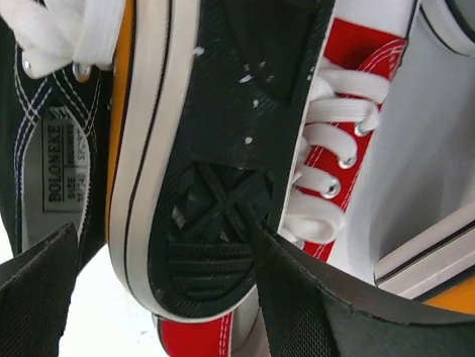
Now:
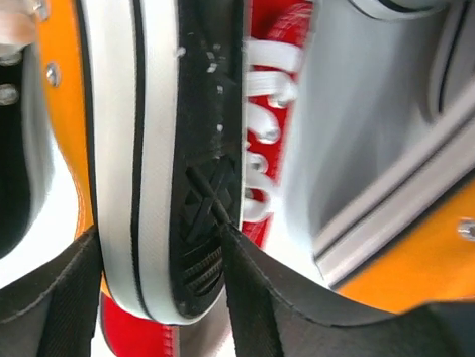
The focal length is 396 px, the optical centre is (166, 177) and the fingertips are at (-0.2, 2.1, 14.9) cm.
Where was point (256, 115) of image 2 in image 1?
[336, 140]
